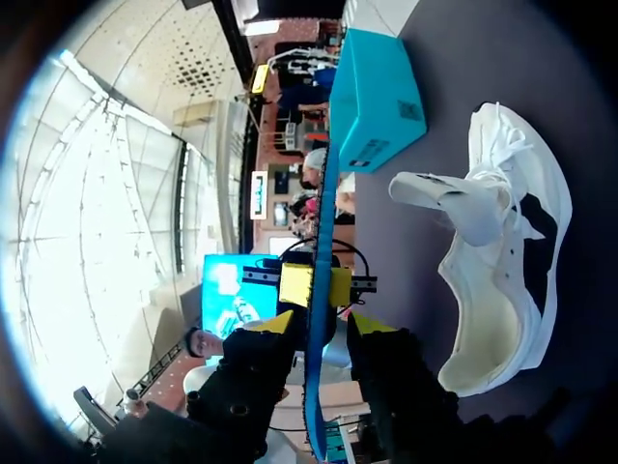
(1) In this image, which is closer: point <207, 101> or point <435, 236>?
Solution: That would be point <435, 236>.
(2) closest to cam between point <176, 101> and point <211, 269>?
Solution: Point <211, 269> is nearer.
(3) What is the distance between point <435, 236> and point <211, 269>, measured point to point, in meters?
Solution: Estimated: 1.58 metres.
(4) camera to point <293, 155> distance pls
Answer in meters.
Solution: 6.22 metres from the camera.
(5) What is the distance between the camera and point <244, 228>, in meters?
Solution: 6.27 metres from the camera.
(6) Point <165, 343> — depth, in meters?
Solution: It's about 3.43 metres away.
